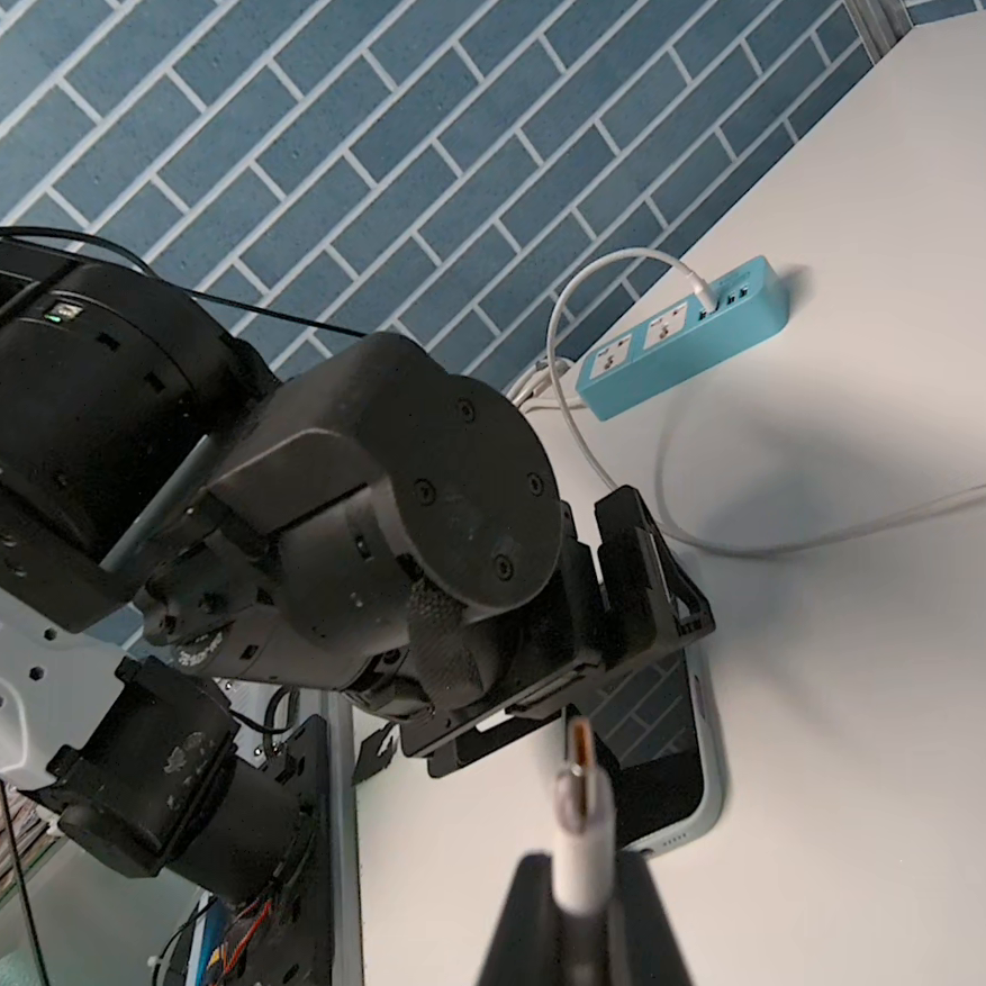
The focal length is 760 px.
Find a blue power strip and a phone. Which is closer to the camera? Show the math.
Blue power strip: at (683, 343), depth ≈ 51.2 cm
Phone: at (653, 713), depth ≈ 32.5 cm
Compare the depths: 32.5 < 51.2
Closer: phone
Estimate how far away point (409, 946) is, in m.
0.347
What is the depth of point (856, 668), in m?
0.291
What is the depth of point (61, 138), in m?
0.551
